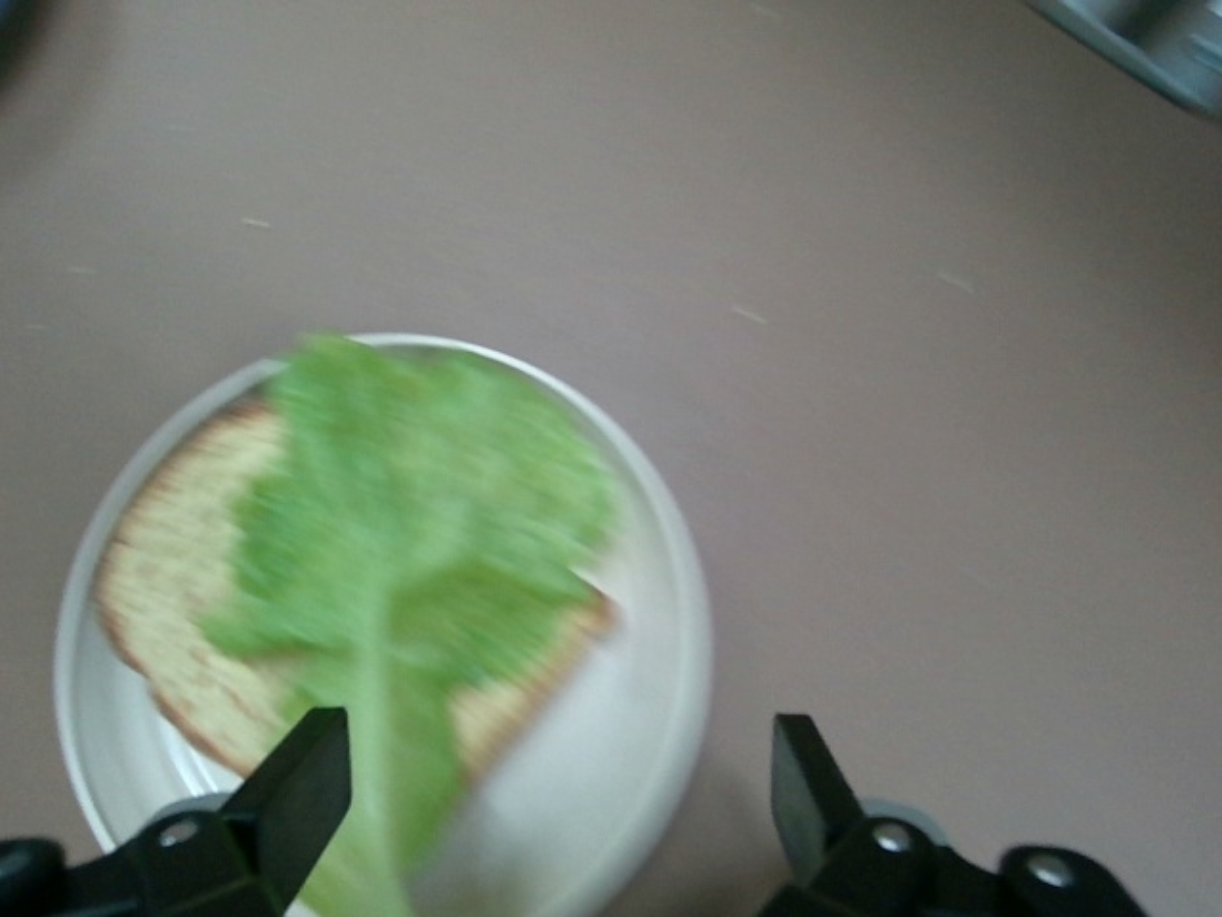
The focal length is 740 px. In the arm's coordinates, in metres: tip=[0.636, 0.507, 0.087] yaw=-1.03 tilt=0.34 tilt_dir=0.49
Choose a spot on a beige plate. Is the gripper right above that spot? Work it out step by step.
Beige plate: at (631, 746)
Where the gripper would land: (577, 696)
Error right in the picture ~ 0.017 m
Error up in the picture ~ -0.014 m
Picture right, in the arm's axes = (cos(yaw), sin(yaw)) = (cos(-1.03), sin(-1.03)) = (0.515, -0.857)
Picture up, in the arm's axes = (-sin(yaw), cos(yaw)) = (0.857, 0.515)
Move = error right * picture right + error up * picture up = 0.017 * (0.515, -0.857) + (-0.014) * (0.857, 0.515) = (-0.003, -0.022) m
Goal = tip + move = (0.636, 0.507) + (-0.003, -0.022) = (0.633, 0.485) m
Distance to move = sqrt((-0.003)**2 + (-0.022)**2) = 0.022 m
Lined up (within 0.02 m)? 0.022 >= 0.02, so no
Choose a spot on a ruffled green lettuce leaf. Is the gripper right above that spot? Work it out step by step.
Ruffled green lettuce leaf: at (430, 518)
Where the gripper would land: (577, 696)
Error right in the picture ~ -0.043 m
Error up in the picture ~ 0.055 m
Picture right, in the arm's axes = (cos(yaw), sin(yaw)) = (cos(-1.03), sin(-1.03)) = (0.515, -0.857)
Picture up, in the arm's axes = (-sin(yaw), cos(yaw)) = (0.857, 0.515)
Move = error right * picture right + error up * picture up = -0.043 * (0.515, -0.857) + 0.055 * (0.857, 0.515) = (0.025, 0.065) m
Goal = tip + move = (0.636, 0.507) + (0.025, 0.065) = (0.661, 0.572) m
Distance to move = sqrt(0.025**2 + 0.065**2) = 0.070 m
Lined up (within 0.02 m)? 0.070 >= 0.02, so no
